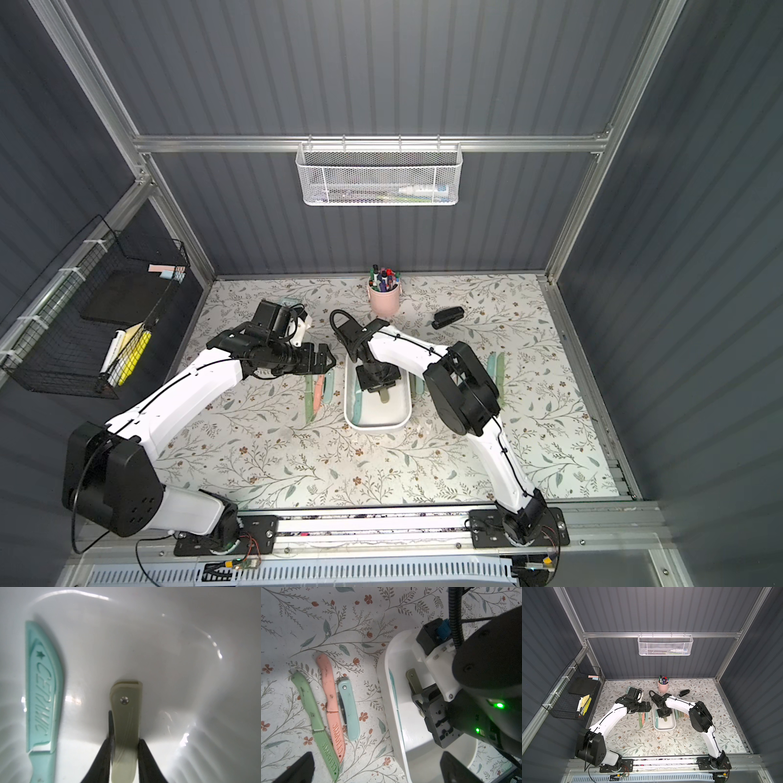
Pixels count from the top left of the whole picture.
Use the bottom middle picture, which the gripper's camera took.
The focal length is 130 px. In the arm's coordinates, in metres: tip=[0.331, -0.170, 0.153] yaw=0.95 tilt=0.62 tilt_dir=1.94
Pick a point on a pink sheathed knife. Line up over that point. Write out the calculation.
Pink sheathed knife: pixel (329, 697)
Where the gripper would land: (348, 720)
Error right in the picture ~ -0.029 m
Error up in the picture ~ 0.037 m
Picture right, in the arm's axes = (cos(yaw), sin(yaw)) = (cos(0.95), sin(0.95)) = (0.582, 0.813)
Picture up, in the arm's axes = (-sin(yaw), cos(yaw)) = (-0.813, 0.582)
Move = error right * picture right + error up * picture up = -0.029 * (0.582, 0.813) + 0.037 * (-0.813, 0.582) = (-0.047, -0.002) m
New position = tip + move = (0.331, -0.170) + (-0.047, -0.002) = (0.284, -0.172) m
Distance to move = sqrt((-0.047)**2 + (-0.002)**2) = 0.047 m
Already lined up (within 0.02 m)? 0.047 >= 0.02, so no
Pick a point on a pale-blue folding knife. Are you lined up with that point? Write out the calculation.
Pale-blue folding knife: pixel (348, 709)
Where the gripper would land: (348, 720)
Error right in the picture ~ -0.001 m
Error up in the picture ~ 0.018 m
Picture right, in the arm's axes = (cos(yaw), sin(yaw)) = (cos(0.95), sin(0.95)) = (0.582, 0.813)
Picture up, in the arm's axes = (-sin(yaw), cos(yaw)) = (-0.813, 0.582)
Move = error right * picture right + error up * picture up = -0.001 * (0.582, 0.813) + 0.018 * (-0.813, 0.582) = (-0.015, 0.010) m
New position = tip + move = (0.331, -0.170) + (-0.015, 0.010) = (0.316, -0.160) m
Distance to move = sqrt((-0.015)**2 + 0.010**2) = 0.018 m
Lined up (within 0.02 m)? 0.018 < 0.02, so yes
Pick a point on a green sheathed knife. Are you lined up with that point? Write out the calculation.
Green sheathed knife: pixel (313, 713)
Where the gripper would land: (348, 720)
Error right in the picture ~ -0.051 m
Error up in the picture ~ 0.015 m
Picture right, in the arm's axes = (cos(yaw), sin(yaw)) = (cos(0.95), sin(0.95)) = (0.582, 0.813)
Picture up, in the arm's axes = (-sin(yaw), cos(yaw)) = (-0.813, 0.582)
Move = error right * picture right + error up * picture up = -0.051 * (0.582, 0.813) + 0.015 * (-0.813, 0.582) = (-0.042, -0.033) m
New position = tip + move = (0.331, -0.170) + (-0.042, -0.033) = (0.289, -0.203) m
Distance to move = sqrt((-0.042)**2 + (-0.033)**2) = 0.053 m
Lined up (within 0.02 m)? 0.053 >= 0.02, so no
